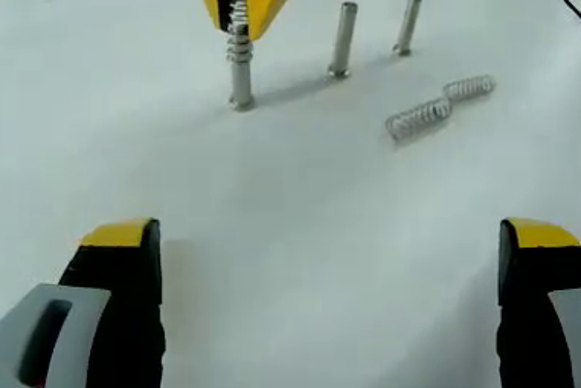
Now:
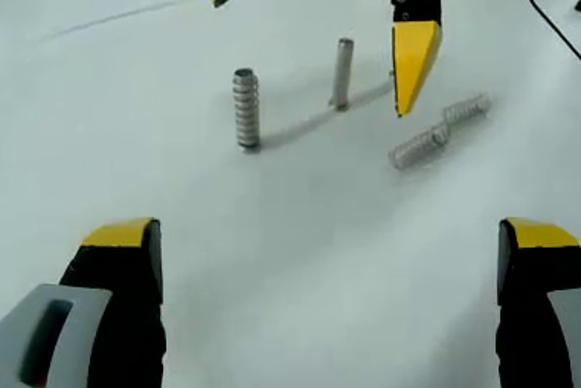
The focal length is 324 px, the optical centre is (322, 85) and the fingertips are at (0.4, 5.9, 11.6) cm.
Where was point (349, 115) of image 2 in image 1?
[349, 82]
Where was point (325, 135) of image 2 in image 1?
[322, 100]
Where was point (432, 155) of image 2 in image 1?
[431, 128]
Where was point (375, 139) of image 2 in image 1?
[373, 108]
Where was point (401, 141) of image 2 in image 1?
[399, 110]
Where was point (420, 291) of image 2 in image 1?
[414, 268]
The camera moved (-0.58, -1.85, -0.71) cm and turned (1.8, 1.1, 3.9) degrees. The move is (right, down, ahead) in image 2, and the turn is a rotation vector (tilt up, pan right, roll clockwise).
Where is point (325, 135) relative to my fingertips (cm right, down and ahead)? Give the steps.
Match in image 1: (322, 100)
Lens distortion: small
With the camera's turn undone = (322, 100) rotated by (-1.8, -1.1, -3.9) degrees = (317, 110)
Parallax in y = 110 − 135 = -25 px
Pixels from centre = 110 − 85 = 25 px
Depth = (focal length × move down − pixels from centre × move ahead) / parallax = (324 × (-1.85) − 25 × (-0.71)) / (-25) = (-599.4 − (-17.75)) / (-25) = -581.65 / (-25) = 23.3 cm
Right of the camera = (x − centre x) × depth / focal length = (325 − 322) × 23.3 / 324 = 0.2 cm
Down from the camera = (y − centre y) × depth / focal length = (135 − 85) × 23.3 / 324 = 3.6 cm
Offset = (right, down, depth) − fingertips = (0.2, 3.6, 23.3) − (0.4, 5.9, 11.6) = (-0.2, -2.3, 11.7) cm
Between the fingers? no
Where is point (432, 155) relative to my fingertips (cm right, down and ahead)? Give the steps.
Match in image 1: (431, 128)
Lens distortion: too large to triangulate
Estimated depth ≈ 22.7 cm
Right of the camera ≈ 8.2 cm
Down from the camera ≈ 5.2 cm
Offset = (right, down, depth) − fingertips = (8.2, 5.2, 22.7) − (0.4, 5.9, 11.6) = (7.8, -0.7, 11.1) cm
Between the fingers? no
